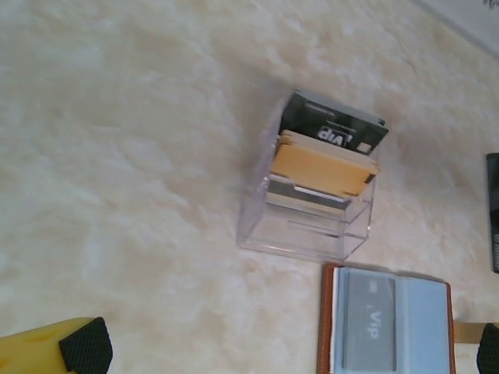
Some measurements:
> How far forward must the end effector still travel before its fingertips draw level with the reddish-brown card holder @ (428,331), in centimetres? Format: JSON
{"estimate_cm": 21.0}
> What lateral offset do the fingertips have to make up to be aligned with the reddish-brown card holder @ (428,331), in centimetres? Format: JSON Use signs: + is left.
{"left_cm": -13.4}
